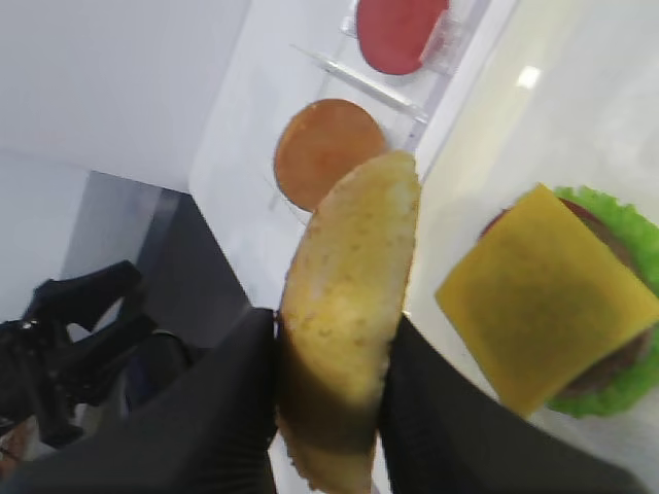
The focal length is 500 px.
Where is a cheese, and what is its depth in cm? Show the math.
Location: (541, 301)
Endpoints: (470, 349), (606, 247)
Apparent size = sqrt((606 - 470)^2 + (349 - 247)^2) = 170 px
True size: about 8.8 cm
Depth = focal length * true size / apparent size = 500 * 8.8 / 170 = 25.9 cm
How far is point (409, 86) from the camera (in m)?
0.43
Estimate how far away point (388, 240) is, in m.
0.11
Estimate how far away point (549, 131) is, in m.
0.31
